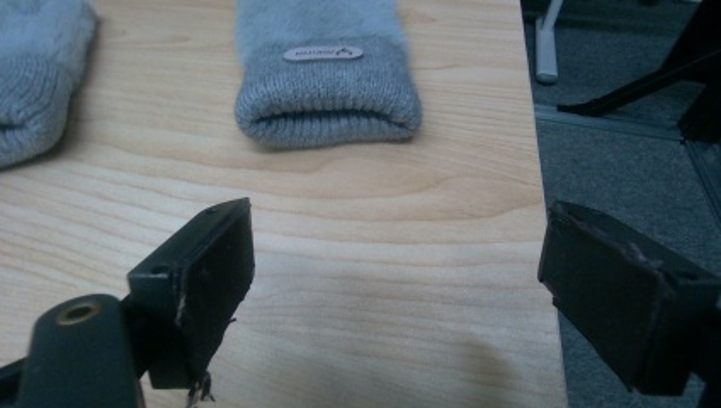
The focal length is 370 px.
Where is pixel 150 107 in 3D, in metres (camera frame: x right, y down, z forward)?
(-0.115, -0.053, 0.202)

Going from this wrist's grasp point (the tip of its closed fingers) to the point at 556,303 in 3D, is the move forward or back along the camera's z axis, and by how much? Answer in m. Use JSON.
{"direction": "back", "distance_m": 0.025}

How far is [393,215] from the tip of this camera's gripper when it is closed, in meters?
0.040

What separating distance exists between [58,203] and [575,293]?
0.194 metres

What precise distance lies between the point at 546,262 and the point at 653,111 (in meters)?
1.446

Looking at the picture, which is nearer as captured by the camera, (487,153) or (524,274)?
(524,274)

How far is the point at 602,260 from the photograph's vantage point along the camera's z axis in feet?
0.237

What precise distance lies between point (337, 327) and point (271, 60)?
12.4cm

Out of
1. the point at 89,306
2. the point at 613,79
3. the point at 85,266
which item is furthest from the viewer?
the point at 613,79

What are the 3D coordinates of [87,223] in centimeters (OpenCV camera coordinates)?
(-11.2, 0.8, 15.1)

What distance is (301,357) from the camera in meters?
0.115

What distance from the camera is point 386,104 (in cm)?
16.2

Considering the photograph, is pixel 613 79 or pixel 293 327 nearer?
pixel 293 327

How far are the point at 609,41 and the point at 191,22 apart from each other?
161.1cm

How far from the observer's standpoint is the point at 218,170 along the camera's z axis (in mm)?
170

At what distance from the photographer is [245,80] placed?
0.167 metres

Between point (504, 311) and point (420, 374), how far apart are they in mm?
36

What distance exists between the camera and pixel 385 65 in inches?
6.72

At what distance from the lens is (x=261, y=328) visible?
0.396 ft

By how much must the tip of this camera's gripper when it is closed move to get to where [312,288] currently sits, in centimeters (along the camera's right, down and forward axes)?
(-2.6, 2.3, 1.8)

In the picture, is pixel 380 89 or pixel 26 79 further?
pixel 26 79

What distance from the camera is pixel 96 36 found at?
10.22 inches

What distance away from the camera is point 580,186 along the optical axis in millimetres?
994

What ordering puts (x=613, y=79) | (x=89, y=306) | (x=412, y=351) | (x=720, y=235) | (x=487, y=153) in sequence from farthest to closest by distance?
(x=613, y=79) > (x=720, y=235) > (x=487, y=153) > (x=412, y=351) > (x=89, y=306)

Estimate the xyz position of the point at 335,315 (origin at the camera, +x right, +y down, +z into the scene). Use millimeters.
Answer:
(-8, 37, 124)

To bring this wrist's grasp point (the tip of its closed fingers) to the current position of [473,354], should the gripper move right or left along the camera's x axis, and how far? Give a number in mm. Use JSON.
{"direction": "right", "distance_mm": 27}

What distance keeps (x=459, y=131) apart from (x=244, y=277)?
0.135 m
